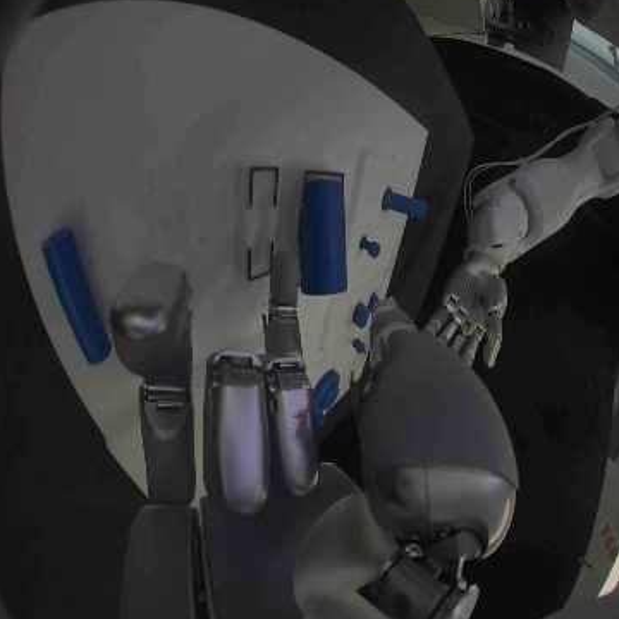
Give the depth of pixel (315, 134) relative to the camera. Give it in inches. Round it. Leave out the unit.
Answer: 6
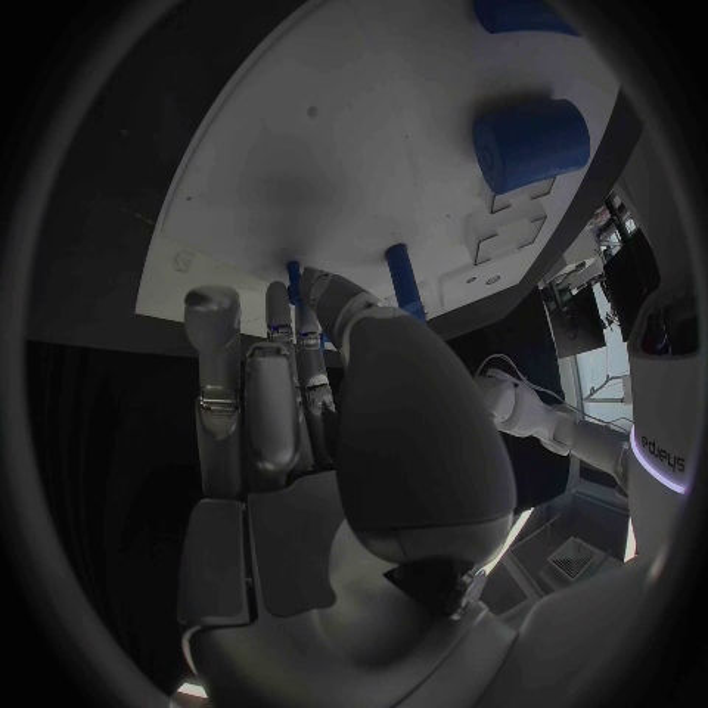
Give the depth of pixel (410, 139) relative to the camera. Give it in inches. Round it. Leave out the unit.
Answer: 3
